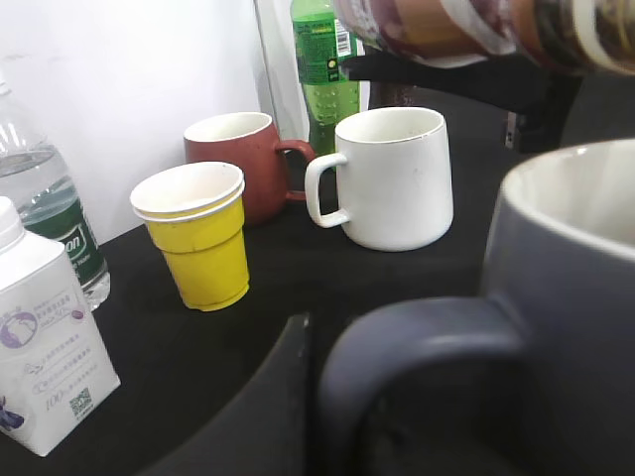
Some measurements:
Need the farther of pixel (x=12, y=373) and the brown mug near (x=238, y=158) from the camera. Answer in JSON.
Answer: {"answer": "brown mug near (x=238, y=158)"}
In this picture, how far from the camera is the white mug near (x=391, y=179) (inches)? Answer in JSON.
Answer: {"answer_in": 13.1}
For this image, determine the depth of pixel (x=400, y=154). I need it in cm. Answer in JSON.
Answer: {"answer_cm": 32.6}
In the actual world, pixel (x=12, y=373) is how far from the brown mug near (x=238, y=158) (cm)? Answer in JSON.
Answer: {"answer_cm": 22.3}
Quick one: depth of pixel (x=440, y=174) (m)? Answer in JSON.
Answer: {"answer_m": 0.348}
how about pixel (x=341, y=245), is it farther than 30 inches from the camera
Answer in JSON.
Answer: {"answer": false}
